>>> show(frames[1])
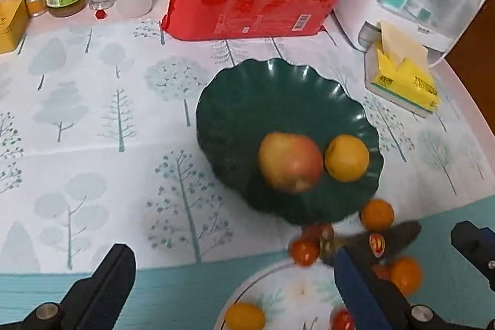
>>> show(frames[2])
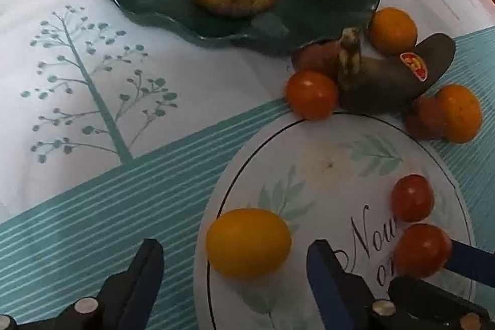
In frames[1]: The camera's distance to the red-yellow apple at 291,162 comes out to 29.1cm.
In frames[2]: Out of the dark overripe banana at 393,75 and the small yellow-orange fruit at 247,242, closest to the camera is the small yellow-orange fruit.
